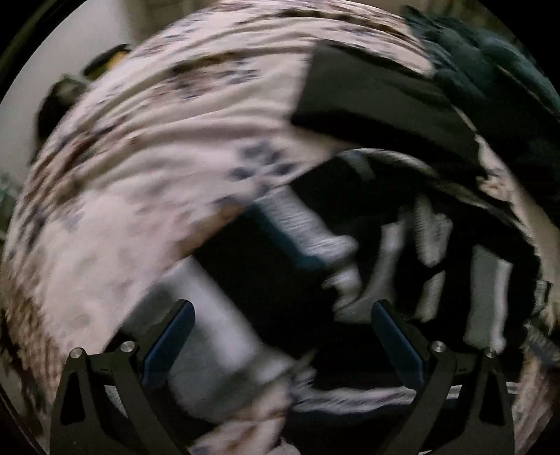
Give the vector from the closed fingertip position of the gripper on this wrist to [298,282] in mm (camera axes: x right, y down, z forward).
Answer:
(12, 0, 30)

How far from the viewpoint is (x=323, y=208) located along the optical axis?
0.182m

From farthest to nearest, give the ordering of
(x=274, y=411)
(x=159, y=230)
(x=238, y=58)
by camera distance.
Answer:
(x=238, y=58) > (x=159, y=230) > (x=274, y=411)

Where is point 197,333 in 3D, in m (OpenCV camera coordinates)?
(-0.068, 0.077, 0.147)

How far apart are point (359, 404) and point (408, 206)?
195 millimetres

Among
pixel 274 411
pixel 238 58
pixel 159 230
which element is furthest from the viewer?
pixel 238 58

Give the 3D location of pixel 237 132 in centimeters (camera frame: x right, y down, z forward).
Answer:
(-4.8, -11.0, 20.4)

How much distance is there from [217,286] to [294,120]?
7.30 inches

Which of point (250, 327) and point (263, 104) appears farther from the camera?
point (263, 104)

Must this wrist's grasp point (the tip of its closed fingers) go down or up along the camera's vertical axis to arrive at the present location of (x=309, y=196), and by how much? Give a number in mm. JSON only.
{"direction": "up", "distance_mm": 70}

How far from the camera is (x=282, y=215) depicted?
0.588 ft

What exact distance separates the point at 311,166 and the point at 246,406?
0.231 m

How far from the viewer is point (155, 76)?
22.0 centimetres

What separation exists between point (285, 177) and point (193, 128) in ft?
0.395

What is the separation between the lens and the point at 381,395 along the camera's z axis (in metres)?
0.138

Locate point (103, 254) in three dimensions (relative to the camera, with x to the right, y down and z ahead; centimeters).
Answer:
(-19.3, 1.9, 16.8)

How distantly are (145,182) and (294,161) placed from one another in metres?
0.161

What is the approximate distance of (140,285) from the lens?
0.165 meters

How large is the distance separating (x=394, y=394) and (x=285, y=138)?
0.271 metres

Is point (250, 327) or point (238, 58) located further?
point (238, 58)

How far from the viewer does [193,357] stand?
0.140 metres

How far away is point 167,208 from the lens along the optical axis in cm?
18.8

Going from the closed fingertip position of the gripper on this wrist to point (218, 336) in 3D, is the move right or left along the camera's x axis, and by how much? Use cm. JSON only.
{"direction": "left", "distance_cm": 4.9}

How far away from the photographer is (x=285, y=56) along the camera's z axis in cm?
24.3

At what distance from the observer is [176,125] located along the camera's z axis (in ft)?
0.656

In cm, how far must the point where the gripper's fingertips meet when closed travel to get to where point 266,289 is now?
3.1
